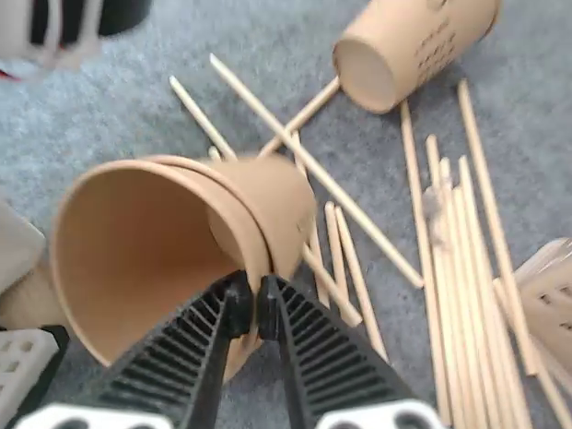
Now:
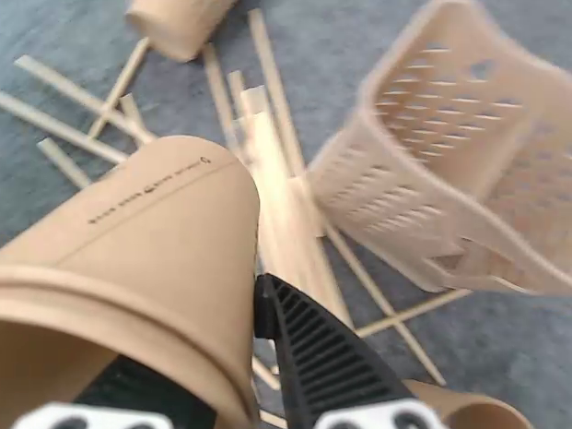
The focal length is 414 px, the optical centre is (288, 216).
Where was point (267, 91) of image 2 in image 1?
[470, 169]
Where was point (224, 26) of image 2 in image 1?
[425, 91]
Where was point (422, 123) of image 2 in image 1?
out of view
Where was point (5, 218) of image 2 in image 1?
hidden
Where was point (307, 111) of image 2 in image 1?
[514, 204]
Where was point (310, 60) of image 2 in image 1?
[522, 148]
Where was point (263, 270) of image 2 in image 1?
[436, 401]
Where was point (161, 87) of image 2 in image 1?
[343, 133]
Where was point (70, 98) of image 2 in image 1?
[240, 119]
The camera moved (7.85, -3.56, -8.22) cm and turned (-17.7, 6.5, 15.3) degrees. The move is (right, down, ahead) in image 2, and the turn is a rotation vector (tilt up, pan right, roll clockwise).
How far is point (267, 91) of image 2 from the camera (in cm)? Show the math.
Same point in image 1: (470, 169)
Lens distortion: small
Without the rotation = (470, 169) rotated by (17.7, -6.5, -15.3) degrees = (395, -9)
Disparity in x = 395 - 267 = 128 px
Pixels from centre = 395 - 288 = 107 px
Depth = (focal length * move right - pixels from centre * move ahead) / disparity = (414 * 7.85 - 107 * (-8.22)) / 128 = (3249.9 - (-879.54)) / 128 = 4129.44 / 128 = 32.3 cm
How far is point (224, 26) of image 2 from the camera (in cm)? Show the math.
Same point in image 1: (425, 91)
Lens distortion: small
Without the rotation = (425, 91) rotated by (17.7, -6.5, -15.3) degrees = (332, -93)
Disparity in y = -93 - 26 = -119 px
Pixels from centre = -93 - 216 = -309 px
Depth = (focal length * move down - pixels from centre * move ahead) / disparity = (414 * (-3.56) - (-309) * (-8.22)) / (-119) = (-1473.84 - 2539.98) / (-119) = -4013.82 / (-119) = 33.7 cm
